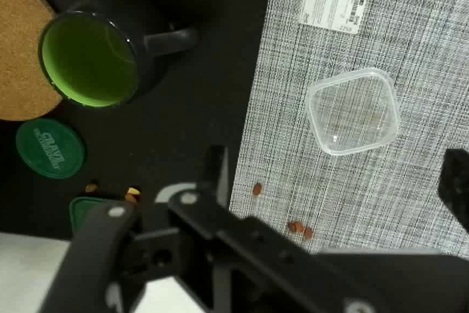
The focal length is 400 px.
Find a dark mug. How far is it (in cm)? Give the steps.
Position in the image: (87, 69)
Edge pixels: (61, 94), (151, 5)
Size in pixels = √((151 - 61)² + (94 - 5)²) = 127 px
Physical size ≈ 11.5 cm
Depth = focal length · physical size / size in pixels = 400 · 11.5 / 127 = 36.2 cm
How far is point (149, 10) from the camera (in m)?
0.372
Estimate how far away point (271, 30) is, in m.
0.418
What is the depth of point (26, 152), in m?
0.518
